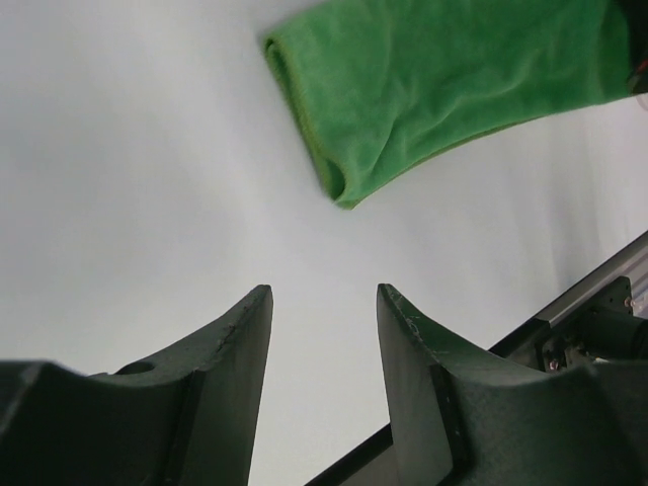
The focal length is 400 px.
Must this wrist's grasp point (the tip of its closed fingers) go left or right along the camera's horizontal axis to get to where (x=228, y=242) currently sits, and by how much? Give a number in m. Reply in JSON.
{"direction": "left", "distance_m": 0.069}

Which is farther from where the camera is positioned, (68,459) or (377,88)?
(377,88)

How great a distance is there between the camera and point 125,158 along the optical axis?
25.2 cm

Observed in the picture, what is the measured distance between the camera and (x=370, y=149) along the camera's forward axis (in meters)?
0.317

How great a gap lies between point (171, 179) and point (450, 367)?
240 millimetres

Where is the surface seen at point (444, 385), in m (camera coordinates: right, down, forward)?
(0.020, 0.024, 0.066)

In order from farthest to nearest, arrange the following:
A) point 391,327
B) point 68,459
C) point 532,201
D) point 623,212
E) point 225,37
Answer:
point 623,212
point 532,201
point 225,37
point 391,327
point 68,459

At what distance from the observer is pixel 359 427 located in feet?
1.198

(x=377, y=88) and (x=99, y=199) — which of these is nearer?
(x=99, y=199)

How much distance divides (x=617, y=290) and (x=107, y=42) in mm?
627

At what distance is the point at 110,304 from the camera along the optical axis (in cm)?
25.7

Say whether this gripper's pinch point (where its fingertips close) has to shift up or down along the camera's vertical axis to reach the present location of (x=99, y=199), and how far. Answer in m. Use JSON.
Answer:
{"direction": "up", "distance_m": 0.045}

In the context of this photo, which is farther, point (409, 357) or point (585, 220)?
point (585, 220)

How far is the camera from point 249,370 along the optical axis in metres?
0.107

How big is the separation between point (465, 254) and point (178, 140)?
290 millimetres

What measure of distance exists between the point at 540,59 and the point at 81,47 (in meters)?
0.383

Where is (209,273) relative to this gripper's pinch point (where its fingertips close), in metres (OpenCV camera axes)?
(-0.082, 0.005, 0.135)

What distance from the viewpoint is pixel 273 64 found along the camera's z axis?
283 mm

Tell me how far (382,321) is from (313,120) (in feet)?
0.643

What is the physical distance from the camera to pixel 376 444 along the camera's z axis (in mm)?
373

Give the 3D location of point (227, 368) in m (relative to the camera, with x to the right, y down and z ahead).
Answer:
(-0.021, 0.027, 0.084)

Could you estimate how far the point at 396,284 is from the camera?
0.366 meters

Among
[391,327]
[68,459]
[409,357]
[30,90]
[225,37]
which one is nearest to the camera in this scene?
[68,459]

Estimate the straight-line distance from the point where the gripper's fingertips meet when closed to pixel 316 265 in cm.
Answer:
17.6

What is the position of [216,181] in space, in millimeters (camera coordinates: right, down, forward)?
(-77, -43, 280)

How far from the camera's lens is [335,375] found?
34.5 cm

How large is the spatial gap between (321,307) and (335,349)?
4.2 centimetres
